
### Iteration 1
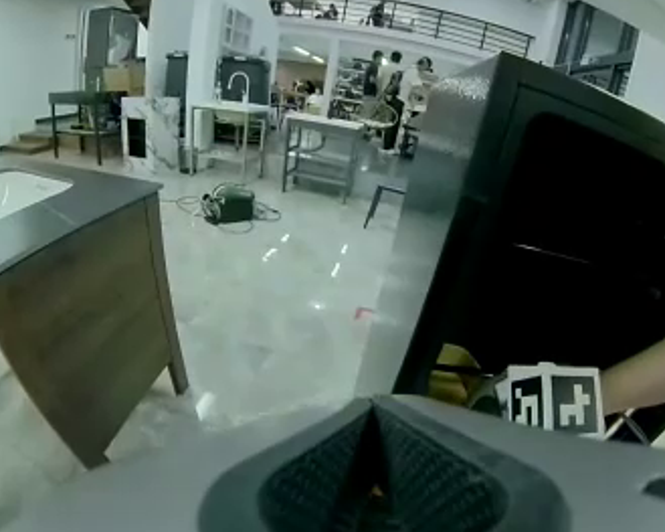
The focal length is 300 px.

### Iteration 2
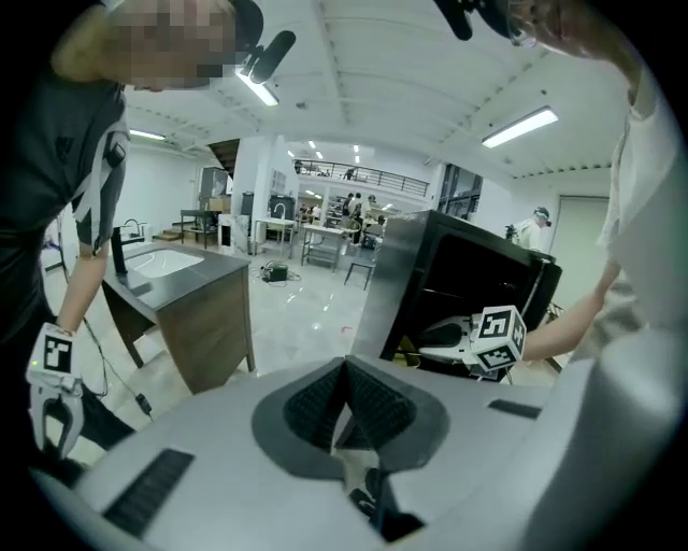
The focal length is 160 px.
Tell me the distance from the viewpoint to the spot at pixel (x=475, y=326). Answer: 24 centimetres
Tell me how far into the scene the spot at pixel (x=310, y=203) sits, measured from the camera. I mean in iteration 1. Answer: 299 centimetres
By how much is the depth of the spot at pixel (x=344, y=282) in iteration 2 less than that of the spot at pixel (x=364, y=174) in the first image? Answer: 77 centimetres
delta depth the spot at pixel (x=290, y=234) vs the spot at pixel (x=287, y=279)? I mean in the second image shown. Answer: 91 centimetres
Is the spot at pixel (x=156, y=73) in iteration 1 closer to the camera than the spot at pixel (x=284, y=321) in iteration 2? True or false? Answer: false
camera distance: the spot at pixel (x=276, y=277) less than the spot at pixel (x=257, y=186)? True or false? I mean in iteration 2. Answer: true
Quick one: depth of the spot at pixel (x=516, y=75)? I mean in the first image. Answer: 17 centimetres
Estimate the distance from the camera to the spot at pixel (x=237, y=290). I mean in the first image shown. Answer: 169 centimetres
